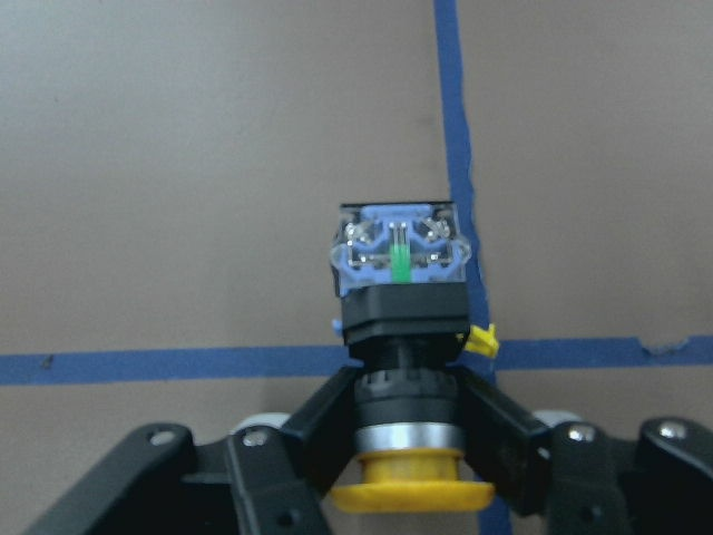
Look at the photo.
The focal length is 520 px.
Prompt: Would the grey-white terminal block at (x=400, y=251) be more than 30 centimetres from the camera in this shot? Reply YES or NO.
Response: NO

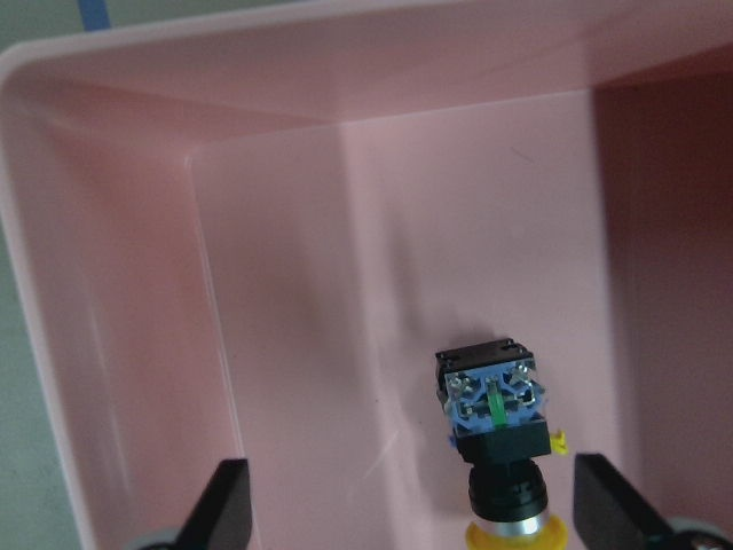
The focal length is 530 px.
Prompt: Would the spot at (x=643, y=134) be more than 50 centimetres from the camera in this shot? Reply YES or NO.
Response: NO

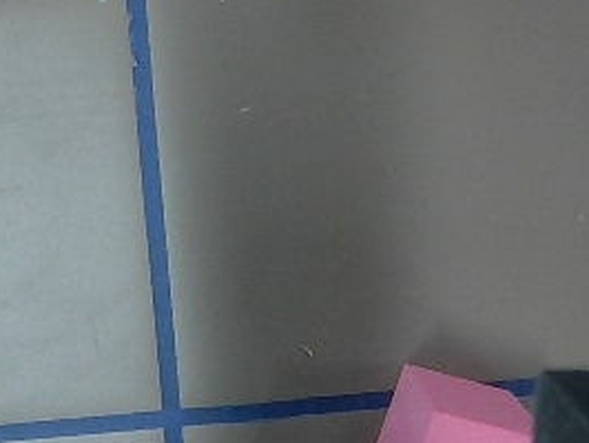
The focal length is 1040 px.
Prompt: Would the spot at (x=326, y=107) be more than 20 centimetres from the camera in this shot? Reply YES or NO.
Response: YES

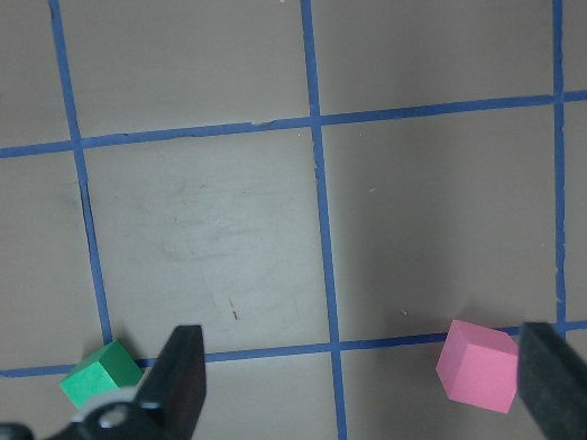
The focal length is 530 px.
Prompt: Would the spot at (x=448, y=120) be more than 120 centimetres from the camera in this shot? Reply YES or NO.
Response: NO

